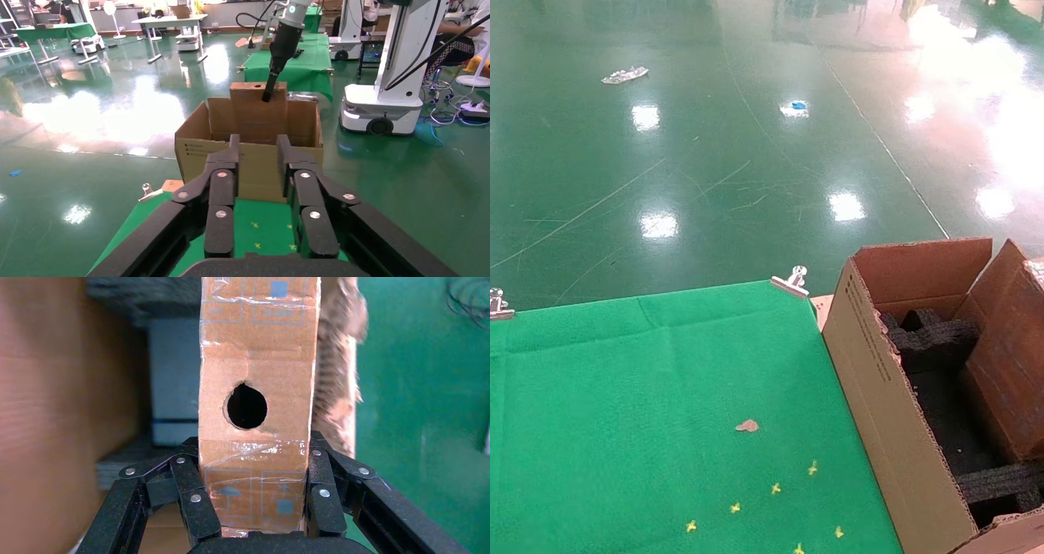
How far off is the spot at (283, 543) from whoever took this picture in cm? No need to be exact. Leave out the unit.
7

